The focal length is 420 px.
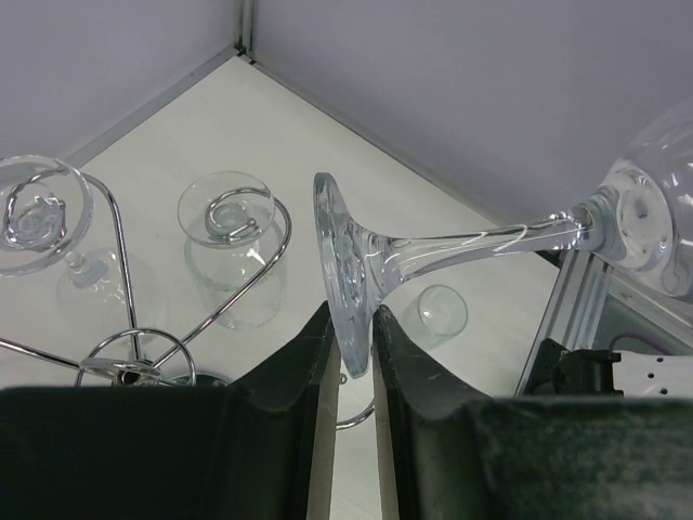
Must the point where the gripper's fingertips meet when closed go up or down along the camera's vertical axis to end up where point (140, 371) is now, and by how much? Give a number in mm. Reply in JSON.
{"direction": "down", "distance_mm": 33}

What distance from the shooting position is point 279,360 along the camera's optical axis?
0.093 meters

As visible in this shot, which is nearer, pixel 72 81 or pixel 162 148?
pixel 72 81

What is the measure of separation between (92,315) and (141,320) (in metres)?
0.057

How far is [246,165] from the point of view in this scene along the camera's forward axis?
67.3 cm

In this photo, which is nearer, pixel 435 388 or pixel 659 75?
pixel 435 388

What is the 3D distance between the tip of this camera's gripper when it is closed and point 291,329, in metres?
0.438

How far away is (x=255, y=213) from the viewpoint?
9.98 inches

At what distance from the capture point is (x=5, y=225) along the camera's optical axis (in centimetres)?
21.4

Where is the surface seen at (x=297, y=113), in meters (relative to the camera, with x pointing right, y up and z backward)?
(-0.097, 0.261, -0.749)

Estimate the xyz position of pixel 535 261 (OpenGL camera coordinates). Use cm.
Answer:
(31.9, -0.2, -73.2)

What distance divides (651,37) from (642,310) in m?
0.459

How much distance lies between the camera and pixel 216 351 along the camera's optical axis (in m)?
0.536

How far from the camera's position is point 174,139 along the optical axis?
2.171ft

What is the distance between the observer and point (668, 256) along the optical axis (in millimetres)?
137

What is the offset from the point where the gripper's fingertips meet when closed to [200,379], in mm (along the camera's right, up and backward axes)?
(-183, -124, -359)

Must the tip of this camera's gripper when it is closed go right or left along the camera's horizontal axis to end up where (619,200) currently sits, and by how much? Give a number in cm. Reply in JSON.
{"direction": "right", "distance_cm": 9.1}

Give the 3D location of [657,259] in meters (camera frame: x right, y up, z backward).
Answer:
(0.100, 0.000, -0.137)

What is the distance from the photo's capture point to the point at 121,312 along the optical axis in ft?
1.732

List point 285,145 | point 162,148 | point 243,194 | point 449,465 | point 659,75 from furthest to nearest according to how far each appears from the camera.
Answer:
point 285,145
point 162,148
point 659,75
point 243,194
point 449,465

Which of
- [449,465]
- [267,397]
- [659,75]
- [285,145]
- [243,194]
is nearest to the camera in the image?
[449,465]

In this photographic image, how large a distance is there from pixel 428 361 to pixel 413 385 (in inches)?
0.57

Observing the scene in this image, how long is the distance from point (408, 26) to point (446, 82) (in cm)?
10.3

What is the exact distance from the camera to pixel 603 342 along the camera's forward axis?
69.1 centimetres

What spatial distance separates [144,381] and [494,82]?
62.7 centimetres

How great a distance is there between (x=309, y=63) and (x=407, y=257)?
74.7 centimetres

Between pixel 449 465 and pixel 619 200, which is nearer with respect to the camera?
pixel 449 465
